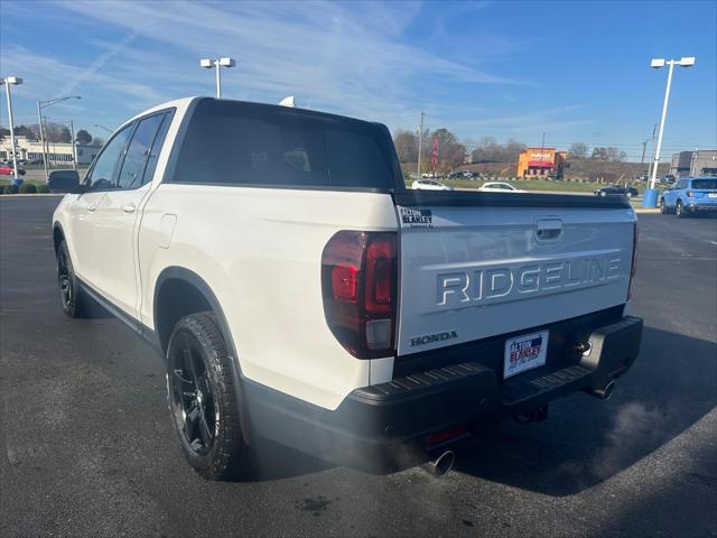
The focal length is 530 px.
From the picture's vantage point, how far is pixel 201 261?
262 centimetres

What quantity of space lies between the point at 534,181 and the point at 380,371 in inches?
3208

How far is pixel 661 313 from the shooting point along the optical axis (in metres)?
6.78

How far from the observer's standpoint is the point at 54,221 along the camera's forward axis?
5.73 metres

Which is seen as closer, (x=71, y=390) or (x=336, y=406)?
(x=336, y=406)

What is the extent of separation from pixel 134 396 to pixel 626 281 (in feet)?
11.2

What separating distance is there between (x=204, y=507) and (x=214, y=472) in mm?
161

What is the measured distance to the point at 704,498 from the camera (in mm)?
2789

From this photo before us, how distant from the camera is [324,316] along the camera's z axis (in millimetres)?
2029

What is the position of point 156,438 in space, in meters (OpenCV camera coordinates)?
(-1.23, 1.03, 3.26)

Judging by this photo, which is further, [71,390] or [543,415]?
[71,390]

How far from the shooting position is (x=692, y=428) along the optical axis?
3.57 metres

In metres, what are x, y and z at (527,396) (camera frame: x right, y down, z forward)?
(0.79, 0.59, 2.49)

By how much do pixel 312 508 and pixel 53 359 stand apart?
307 cm

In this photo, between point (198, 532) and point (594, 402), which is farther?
point (594, 402)

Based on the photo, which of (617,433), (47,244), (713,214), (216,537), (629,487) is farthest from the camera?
(713,214)

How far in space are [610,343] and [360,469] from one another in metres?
1.64

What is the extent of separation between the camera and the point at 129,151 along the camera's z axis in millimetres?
4164

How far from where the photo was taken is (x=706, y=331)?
602 cm

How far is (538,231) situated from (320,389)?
4.19ft

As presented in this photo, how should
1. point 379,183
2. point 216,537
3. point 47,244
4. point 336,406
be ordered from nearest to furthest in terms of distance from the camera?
1. point 336,406
2. point 216,537
3. point 379,183
4. point 47,244

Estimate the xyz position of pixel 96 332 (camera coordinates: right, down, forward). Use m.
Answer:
(-2.60, 0.63, 5.30)

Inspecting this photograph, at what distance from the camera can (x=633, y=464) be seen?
3111mm
